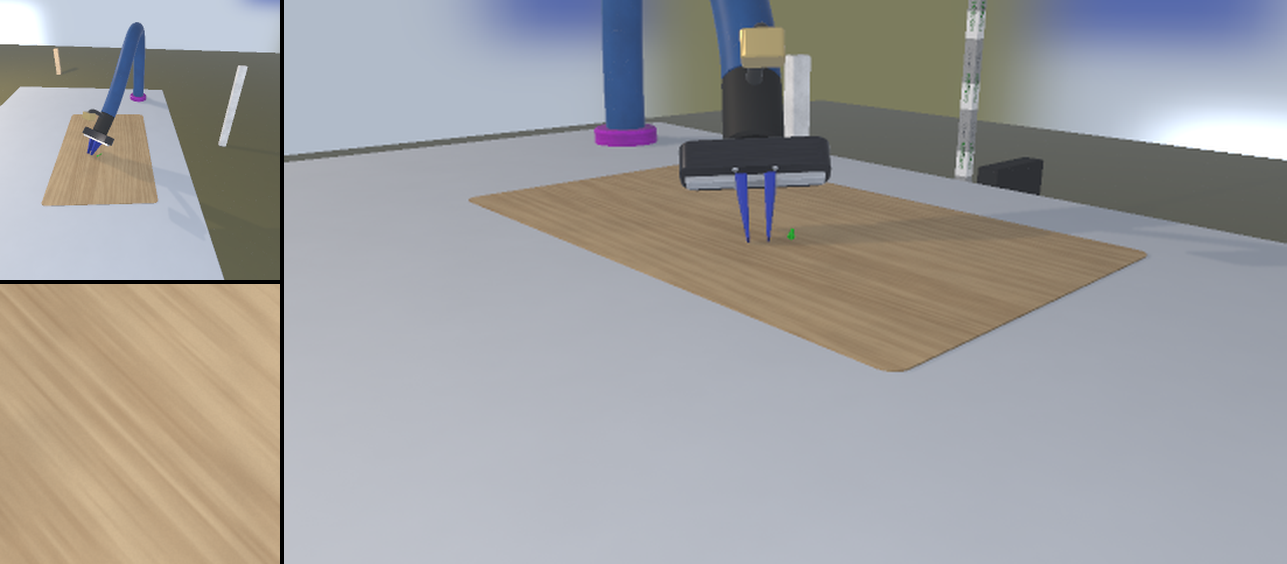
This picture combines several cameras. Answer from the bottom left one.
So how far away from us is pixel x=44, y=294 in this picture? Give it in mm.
Estimated at 193 millimeters.
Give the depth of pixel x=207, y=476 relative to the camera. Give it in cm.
Around 15.3 centimeters.
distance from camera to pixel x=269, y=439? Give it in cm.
Looks like 15.6 centimeters.
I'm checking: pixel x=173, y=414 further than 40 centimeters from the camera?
No.
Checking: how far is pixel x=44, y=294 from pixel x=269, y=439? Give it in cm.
approx 10.1 centimeters
